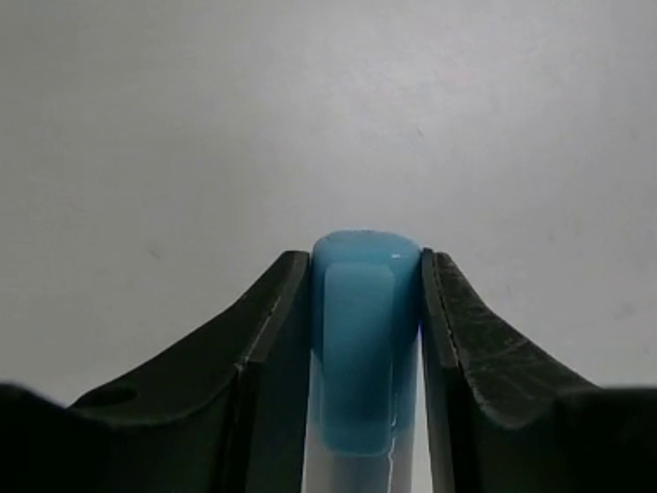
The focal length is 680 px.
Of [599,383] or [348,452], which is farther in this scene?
[599,383]

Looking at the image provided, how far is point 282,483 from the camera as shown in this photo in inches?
4.13

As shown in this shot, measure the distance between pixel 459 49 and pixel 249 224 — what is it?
0.309 feet

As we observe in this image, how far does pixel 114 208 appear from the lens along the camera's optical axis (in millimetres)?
222

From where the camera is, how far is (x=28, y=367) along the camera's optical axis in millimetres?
219

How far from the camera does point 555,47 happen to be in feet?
0.762

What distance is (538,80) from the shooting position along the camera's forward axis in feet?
0.759

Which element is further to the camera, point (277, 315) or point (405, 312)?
point (405, 312)

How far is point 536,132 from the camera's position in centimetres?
23.1

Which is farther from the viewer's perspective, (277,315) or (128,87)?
(128,87)

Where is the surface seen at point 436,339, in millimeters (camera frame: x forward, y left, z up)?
(95, -15, -13)

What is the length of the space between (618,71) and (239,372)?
8.05 inches

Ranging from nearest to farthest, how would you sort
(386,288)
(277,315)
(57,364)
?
(277,315), (386,288), (57,364)

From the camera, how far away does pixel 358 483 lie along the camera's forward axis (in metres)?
0.139

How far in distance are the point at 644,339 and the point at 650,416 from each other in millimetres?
222

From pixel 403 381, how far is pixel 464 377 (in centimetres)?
5.7

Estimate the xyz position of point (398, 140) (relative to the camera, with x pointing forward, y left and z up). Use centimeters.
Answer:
(22.8, -2.4, 3.6)

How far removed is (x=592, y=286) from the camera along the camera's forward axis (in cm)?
23.1

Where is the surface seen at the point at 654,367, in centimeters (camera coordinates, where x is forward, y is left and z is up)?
(23.2, -11.5, -4.3)

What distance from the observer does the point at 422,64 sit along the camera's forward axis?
0.229 metres

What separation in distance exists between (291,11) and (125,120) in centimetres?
6.6

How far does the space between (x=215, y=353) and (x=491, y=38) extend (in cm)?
18.0

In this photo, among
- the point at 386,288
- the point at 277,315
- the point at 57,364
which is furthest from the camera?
the point at 57,364
